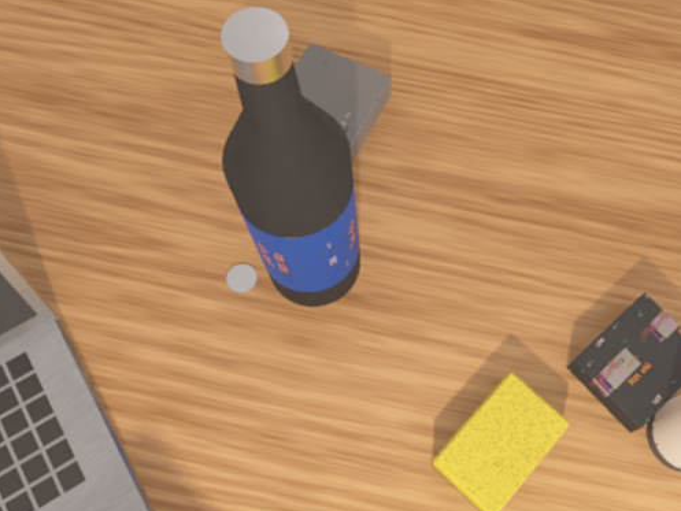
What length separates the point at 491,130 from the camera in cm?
64.9

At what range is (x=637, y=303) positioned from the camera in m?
0.556

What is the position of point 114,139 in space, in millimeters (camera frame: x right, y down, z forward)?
(-196, -103, 666)

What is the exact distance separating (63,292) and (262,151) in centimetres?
29.8

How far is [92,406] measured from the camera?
57.2 centimetres

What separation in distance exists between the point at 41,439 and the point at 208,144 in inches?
10.62

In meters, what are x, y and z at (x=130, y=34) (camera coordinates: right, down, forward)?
(-0.194, -0.206, 0.705)

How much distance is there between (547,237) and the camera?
61.0 centimetres

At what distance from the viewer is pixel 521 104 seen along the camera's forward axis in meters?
0.657

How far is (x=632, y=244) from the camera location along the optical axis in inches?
23.76

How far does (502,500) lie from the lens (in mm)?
513

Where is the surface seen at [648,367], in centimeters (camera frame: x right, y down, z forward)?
(23.3, 8.5, 53.9)

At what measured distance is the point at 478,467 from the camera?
521 millimetres

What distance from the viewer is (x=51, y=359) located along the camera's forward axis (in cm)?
58.7
